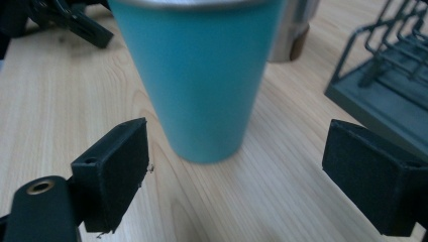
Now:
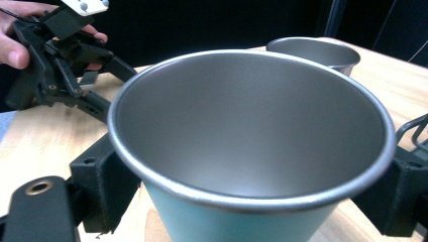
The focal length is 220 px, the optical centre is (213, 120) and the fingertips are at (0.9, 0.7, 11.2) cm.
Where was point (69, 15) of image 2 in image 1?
out of view
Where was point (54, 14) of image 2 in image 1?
out of view
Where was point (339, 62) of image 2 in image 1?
out of view
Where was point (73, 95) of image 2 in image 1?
[64, 15]
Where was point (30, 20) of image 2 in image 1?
out of view
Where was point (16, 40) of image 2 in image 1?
out of view
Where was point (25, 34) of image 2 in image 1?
out of view
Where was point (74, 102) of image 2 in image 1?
[66, 23]
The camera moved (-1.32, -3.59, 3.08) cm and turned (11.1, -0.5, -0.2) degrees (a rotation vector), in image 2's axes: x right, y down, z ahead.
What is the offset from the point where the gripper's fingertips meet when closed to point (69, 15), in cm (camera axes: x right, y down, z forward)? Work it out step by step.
Same point in image 1: out of view, so can't triangulate
Depth ≈ 20.9 cm
Right of the camera ≈ -13.9 cm
Down from the camera ≈ -10.1 cm
From the fingertips = (right, down, depth) - fingertips = (-13.9, -10.1, 20.9) - (0.9, 0.7, 11.2) = (-14.8, -10.8, 9.7) cm
Between the fingers? no
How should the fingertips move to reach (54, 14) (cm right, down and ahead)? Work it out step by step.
Same point in image 1: out of view, so can't triangulate
Depth ≈ 20.7 cm
Right of the camera ≈ -15.2 cm
Down from the camera ≈ -10.1 cm
From the fingertips = (right, down, depth) - fingertips = (-15.2, -10.1, 20.7) - (0.9, 0.7, 11.2) = (-16.1, -10.8, 9.5) cm
Between the fingers? no
